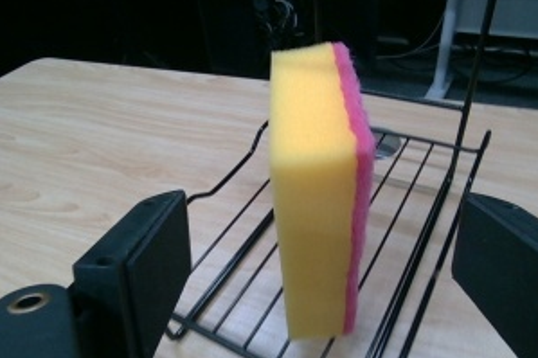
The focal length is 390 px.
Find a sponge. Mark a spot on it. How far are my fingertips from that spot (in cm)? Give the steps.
Where the fingertips would meet: at (321, 226), depth ≈ 11.2 cm
Sponge: at (321, 137), depth ≈ 11.0 cm
Ahead = object depth − fingertip depth = 11.0 − 11.2 = -0.2 cm
Right of the fingertips ≈ 0.0 cm
Down from the fingertips ≈ -2.5 cm
Distance = √(ahead² + right² + down²) = √((-0.2)² + 0.0² + (-2.5)²) = 2.5 cm
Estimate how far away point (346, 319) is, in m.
0.17
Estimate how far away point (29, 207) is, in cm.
33.5
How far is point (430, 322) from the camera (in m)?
0.22
